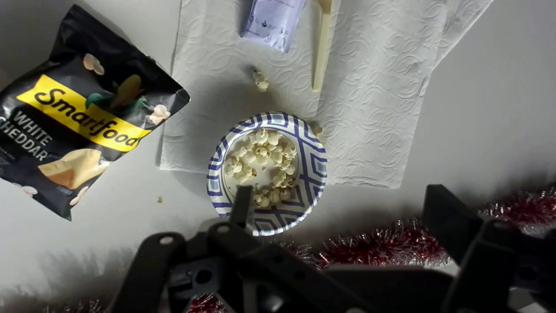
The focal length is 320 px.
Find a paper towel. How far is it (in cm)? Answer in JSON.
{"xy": [394, 36], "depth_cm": 42.5}
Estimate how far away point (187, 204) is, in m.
0.366
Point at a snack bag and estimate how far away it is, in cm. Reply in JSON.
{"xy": [89, 102], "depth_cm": 26.6}
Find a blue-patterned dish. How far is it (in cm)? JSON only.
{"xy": [276, 218], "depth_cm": 39.2}
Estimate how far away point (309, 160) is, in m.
0.396
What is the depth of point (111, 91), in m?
0.272
